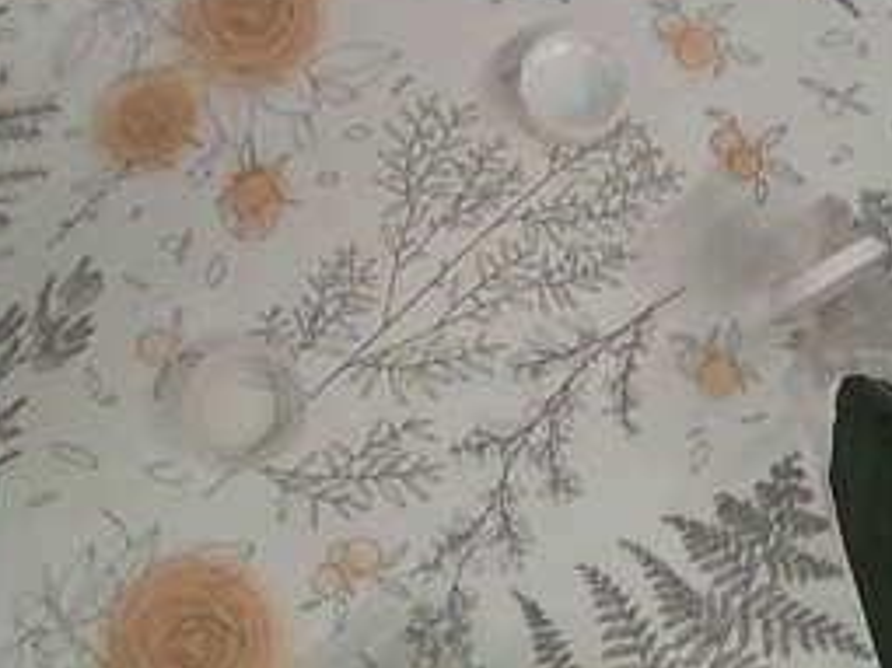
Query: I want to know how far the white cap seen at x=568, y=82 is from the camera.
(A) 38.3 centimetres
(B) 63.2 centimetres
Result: (A) 38.3 centimetres
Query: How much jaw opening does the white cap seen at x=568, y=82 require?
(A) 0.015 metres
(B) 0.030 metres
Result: (B) 0.030 metres
